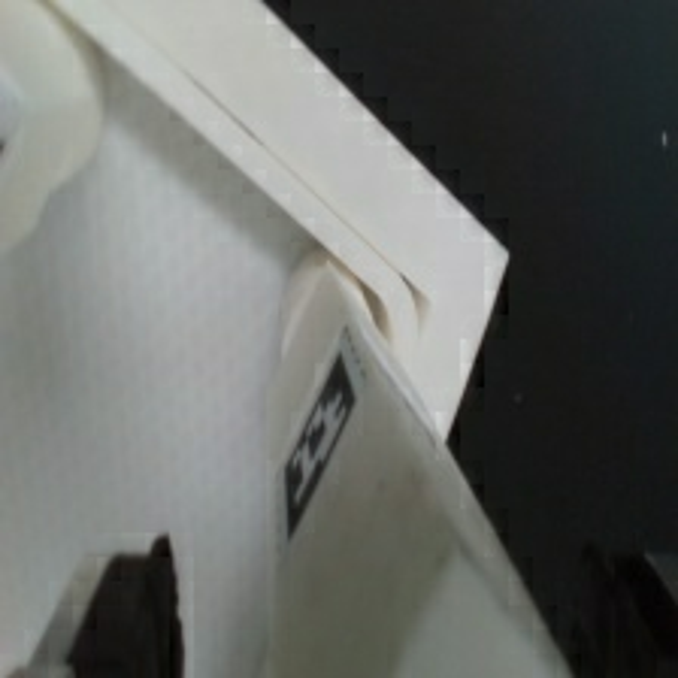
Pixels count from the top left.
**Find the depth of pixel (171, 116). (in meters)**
Depth: 0.165 m.

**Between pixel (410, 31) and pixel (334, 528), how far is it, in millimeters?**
Close to 126 mm.

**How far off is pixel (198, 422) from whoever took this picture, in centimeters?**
Somewhere near 18.5 cm.

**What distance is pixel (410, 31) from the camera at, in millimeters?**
It's about 173 mm away.

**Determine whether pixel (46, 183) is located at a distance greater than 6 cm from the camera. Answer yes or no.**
yes

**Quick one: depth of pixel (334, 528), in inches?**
Pixel (334, 528) sits about 3.1 in away.

